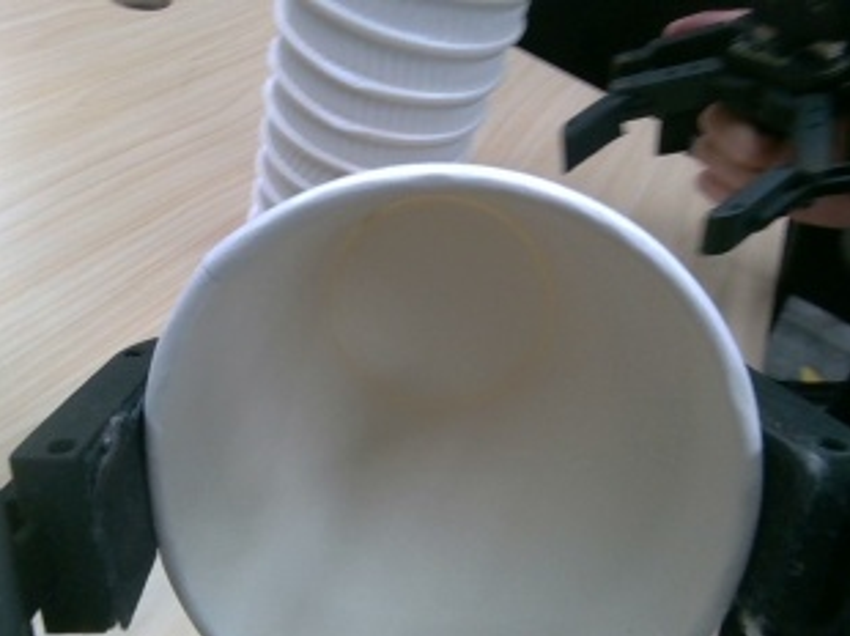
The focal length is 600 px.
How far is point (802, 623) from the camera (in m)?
0.07
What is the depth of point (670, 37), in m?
0.30
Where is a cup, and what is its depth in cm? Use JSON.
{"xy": [462, 412], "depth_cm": 12.0}
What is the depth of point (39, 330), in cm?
25.3
